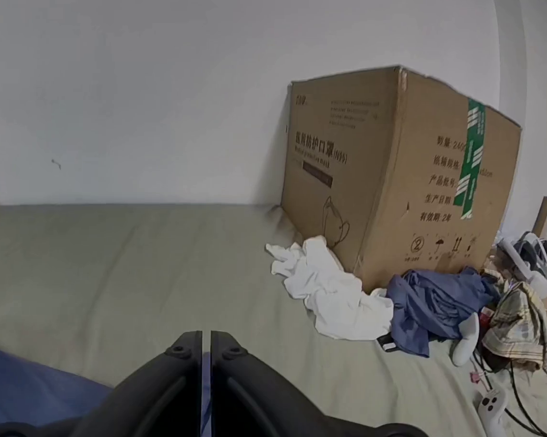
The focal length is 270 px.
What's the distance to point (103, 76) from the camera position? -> 77.0 centimetres
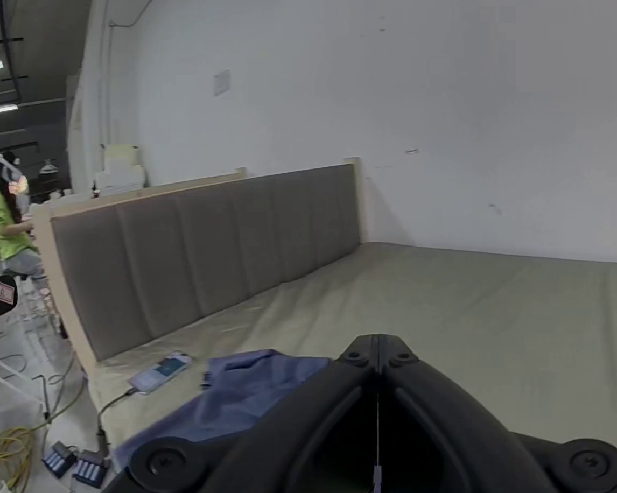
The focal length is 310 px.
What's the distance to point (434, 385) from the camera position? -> 7.4 centimetres
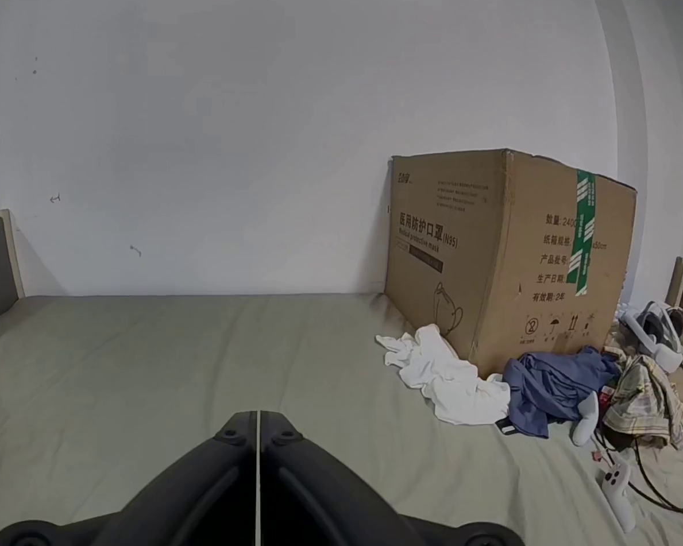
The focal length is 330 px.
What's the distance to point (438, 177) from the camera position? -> 82.3 centimetres
